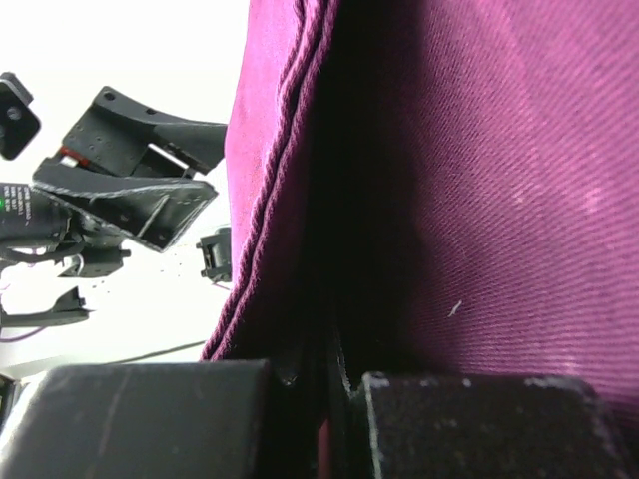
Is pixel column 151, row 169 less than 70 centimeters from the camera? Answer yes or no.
yes
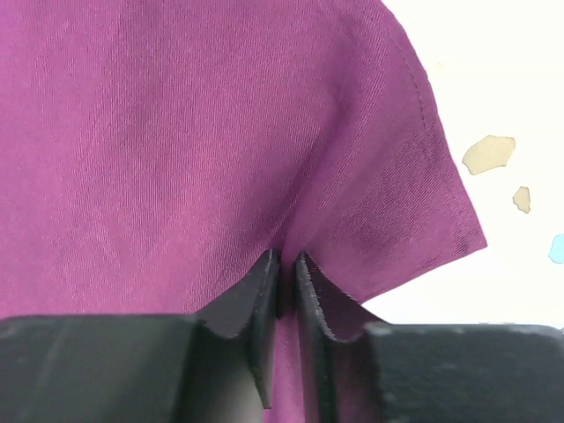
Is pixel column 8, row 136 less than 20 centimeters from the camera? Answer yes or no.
yes
